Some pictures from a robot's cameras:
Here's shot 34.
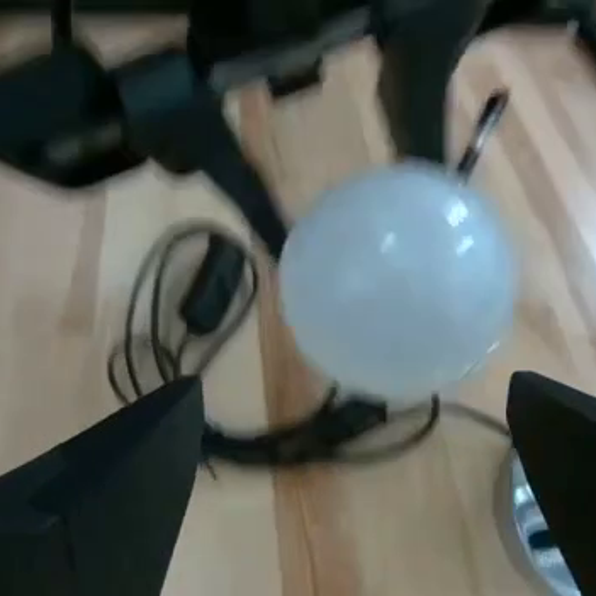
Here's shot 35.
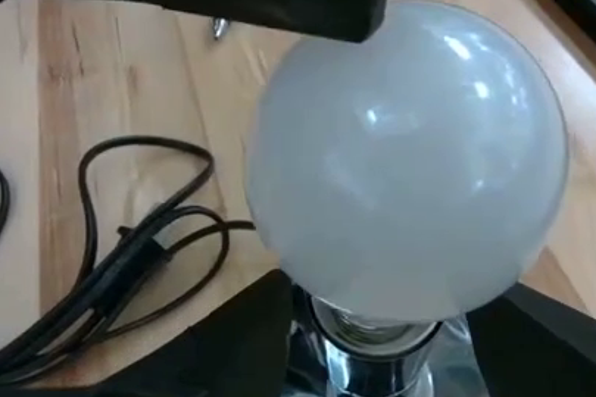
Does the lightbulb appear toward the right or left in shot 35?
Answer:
right
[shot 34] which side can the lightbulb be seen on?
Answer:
right
